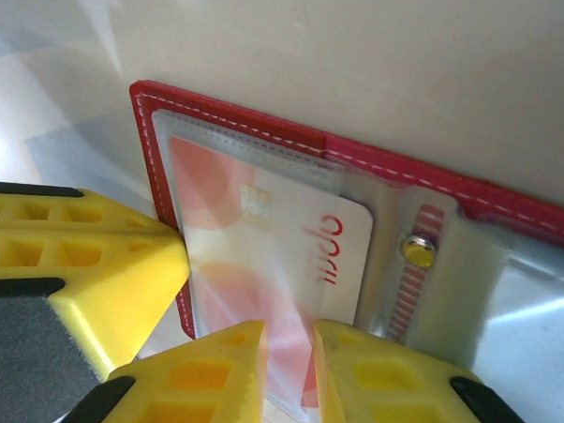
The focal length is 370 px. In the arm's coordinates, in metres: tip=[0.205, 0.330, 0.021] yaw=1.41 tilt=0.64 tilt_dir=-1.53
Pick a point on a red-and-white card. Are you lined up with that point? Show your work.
Red-and-white card: at (271, 253)
Where the gripper would land if it went straight down: (302, 326)
Error right in the image ≈ -0.010 m
Error up in the image ≈ 0.020 m
Image right, in the arm's axes = (cos(yaw), sin(yaw)) = (cos(1.41), sin(1.41)) = (0.160, 0.987)
Image up, in the arm's axes = (-sin(yaw), cos(yaw)) = (-0.987, 0.160)
Move = error right × image right + error up × image up = -0.010 × (0.160, 0.987) + 0.020 × (-0.987, 0.160) = (-0.021, -0.007) m
Goal = tip + move = (0.205, 0.330) + (-0.021, -0.007) = (0.184, 0.323) m
Distance to move = √((-0.021)² + (-0.007)²) = 0.022 m
Lined up (within 0.02 m)? 0.022 ≥ 0.02, so no
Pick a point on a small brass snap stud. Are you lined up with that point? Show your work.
Small brass snap stud: at (419, 251)
Where the gripper would land if it went straight down: (302, 326)
Error right in the image ≈ 0.023 m
Error up in the image ≈ 0.037 m
Image right, in the arm's axes = (cos(yaw), sin(yaw)) = (cos(1.41), sin(1.41)) = (0.160, 0.987)
Image up, in the arm's axes = (-sin(yaw), cos(yaw)) = (-0.987, 0.160)
Move = error right × image right + error up × image up = 0.023 × (0.160, 0.987) + 0.037 × (-0.987, 0.160) = (-0.033, 0.029) m
Goal = tip + move = (0.205, 0.330) + (-0.033, 0.029) = (0.172, 0.359) m
Distance to move = √((-0.033)² + 0.029²) = 0.044 m
Lined up (within 0.02 m)? 0.044 ≥ 0.02, so no
